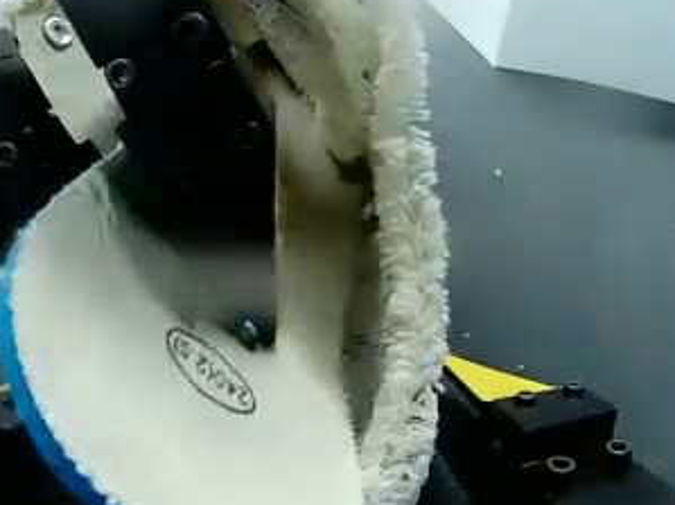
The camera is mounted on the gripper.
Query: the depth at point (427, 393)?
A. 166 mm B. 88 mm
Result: B.
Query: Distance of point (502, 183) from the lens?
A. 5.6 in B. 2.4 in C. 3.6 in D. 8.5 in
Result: D.
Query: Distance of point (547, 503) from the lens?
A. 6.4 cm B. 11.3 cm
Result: A.
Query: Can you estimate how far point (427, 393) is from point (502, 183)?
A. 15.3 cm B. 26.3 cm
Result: A.
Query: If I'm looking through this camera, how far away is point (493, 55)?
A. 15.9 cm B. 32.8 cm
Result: B.
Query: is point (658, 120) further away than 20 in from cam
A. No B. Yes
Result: A.
